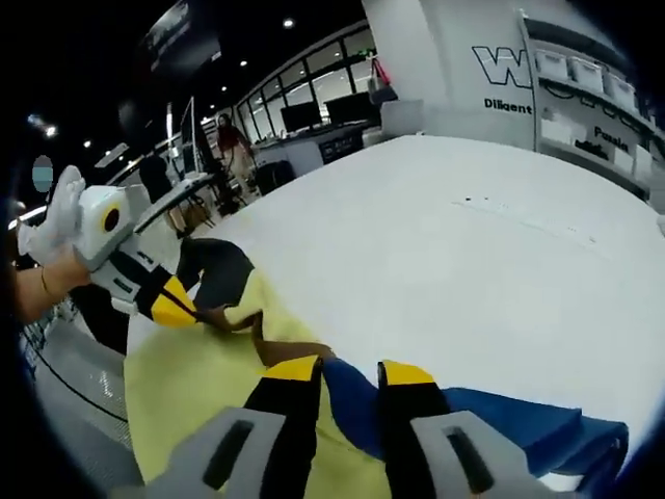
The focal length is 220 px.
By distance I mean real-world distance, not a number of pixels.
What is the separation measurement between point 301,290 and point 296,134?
9.259 feet

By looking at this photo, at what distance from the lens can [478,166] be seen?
0.423m

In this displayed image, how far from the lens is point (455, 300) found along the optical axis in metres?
0.178

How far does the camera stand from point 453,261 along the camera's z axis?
21.6cm

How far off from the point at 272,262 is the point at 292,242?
46 millimetres

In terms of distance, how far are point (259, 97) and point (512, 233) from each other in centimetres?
621.3

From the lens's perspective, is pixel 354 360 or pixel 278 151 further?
pixel 278 151

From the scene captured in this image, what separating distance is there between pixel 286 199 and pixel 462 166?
0.429 metres

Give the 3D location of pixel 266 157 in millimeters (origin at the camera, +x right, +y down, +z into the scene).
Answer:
(-998, -1319, 2483)

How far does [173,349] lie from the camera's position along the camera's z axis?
0.198 meters

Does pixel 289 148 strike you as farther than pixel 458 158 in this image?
Yes

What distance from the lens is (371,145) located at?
1984mm

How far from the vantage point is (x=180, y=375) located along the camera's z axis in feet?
0.547

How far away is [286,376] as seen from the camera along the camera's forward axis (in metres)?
0.087

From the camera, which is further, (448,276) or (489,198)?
(489,198)

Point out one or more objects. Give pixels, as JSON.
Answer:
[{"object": "blue sleeve", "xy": [499, 421]}]

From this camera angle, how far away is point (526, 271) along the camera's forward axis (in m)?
0.174

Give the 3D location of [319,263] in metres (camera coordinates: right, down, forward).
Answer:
(-0.030, 0.004, 0.267)
